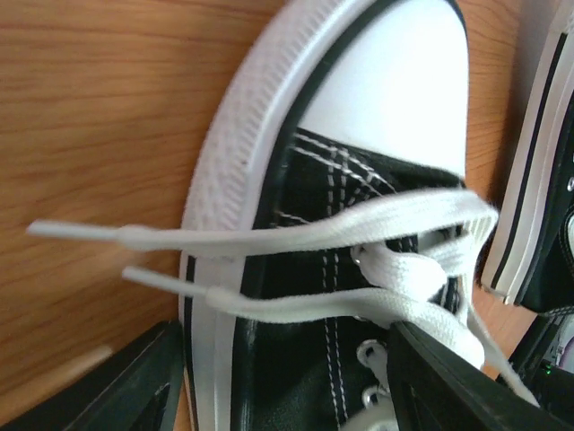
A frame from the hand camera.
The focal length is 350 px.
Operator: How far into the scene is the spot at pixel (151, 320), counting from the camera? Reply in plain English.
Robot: The spot at pixel (151, 320) sits about 3.7 in away.
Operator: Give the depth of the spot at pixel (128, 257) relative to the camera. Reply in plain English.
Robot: I'd say 3.4 in.
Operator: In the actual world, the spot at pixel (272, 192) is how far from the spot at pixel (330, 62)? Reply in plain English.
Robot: Estimated: 1.3 in.
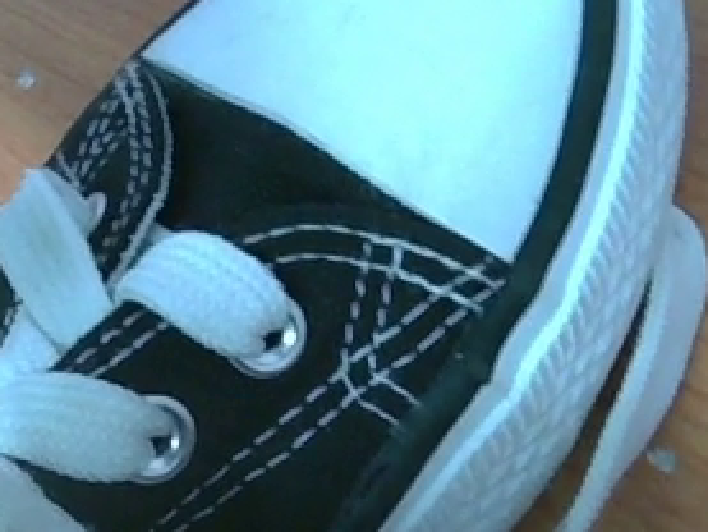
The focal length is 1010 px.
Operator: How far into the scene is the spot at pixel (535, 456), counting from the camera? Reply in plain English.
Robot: The spot at pixel (535, 456) sits about 4.7 in away.
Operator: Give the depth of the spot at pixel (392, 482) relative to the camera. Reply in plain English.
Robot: I'd say 4.4 in.
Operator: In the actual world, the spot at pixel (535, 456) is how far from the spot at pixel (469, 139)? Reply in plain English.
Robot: Estimated: 1.5 in.
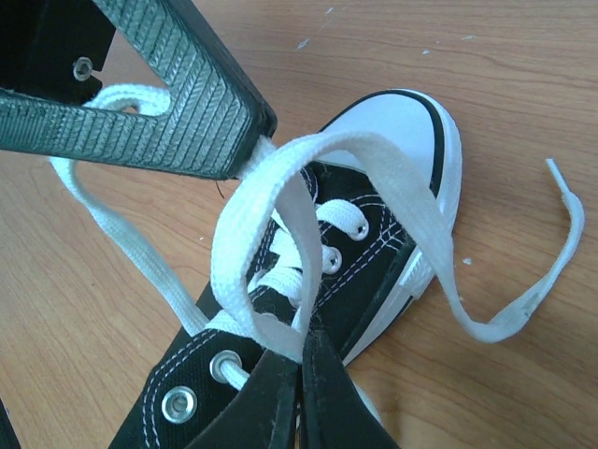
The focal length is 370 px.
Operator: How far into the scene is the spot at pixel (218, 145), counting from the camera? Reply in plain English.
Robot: The spot at pixel (218, 145) sits about 2.6 in away.
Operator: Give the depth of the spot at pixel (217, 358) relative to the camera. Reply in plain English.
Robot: I'd say 4.4 in.
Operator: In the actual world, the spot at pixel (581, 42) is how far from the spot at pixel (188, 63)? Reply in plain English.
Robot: Estimated: 8.4 in.
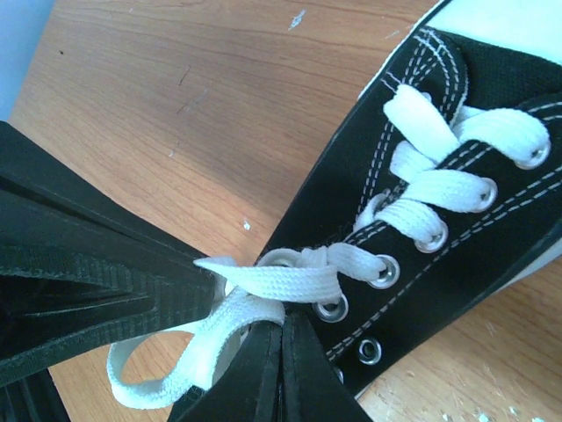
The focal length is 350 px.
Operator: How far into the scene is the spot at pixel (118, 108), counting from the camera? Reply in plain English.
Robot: The spot at pixel (118, 108) sits about 11.7 in away.
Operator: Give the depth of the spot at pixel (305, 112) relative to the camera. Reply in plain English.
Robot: I'd say 7.2 in.
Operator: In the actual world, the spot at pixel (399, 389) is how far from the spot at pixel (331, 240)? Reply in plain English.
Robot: Estimated: 2.6 in.
